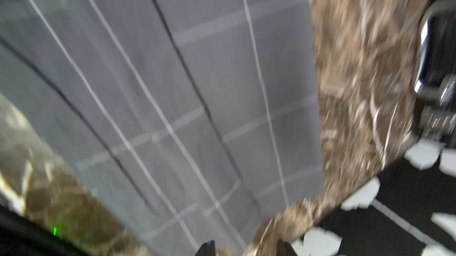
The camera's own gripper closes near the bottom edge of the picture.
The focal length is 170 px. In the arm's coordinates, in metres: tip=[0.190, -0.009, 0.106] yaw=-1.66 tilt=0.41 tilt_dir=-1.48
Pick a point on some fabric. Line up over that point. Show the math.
Fabric: pixel (165, 88)
Where the gripper would land: (206, 164)
Error right in the image ≈ -0.030 m
Error up in the image ≈ 0.073 m
Image right, in the arm's axes = (cos(yaw), sin(yaw)) = (cos(-1.66), sin(-1.66)) = (-0.089, -0.996)
Image up, in the arm's axes = (-sin(yaw), cos(yaw)) = (0.996, -0.089)
Move = error right × image right + error up × image up = -0.030 × (-0.089, -0.996) + 0.073 × (0.996, -0.089) = (0.075, 0.023) m
Target = tip + move = (0.190, -0.009) + (0.075, 0.023) = (0.265, 0.014) m
Length of the move = √(0.075² + 0.023²) = 0.078 m
Lined up before the move (within 0.02 m)? 0.078 ≥ 0.02, so no
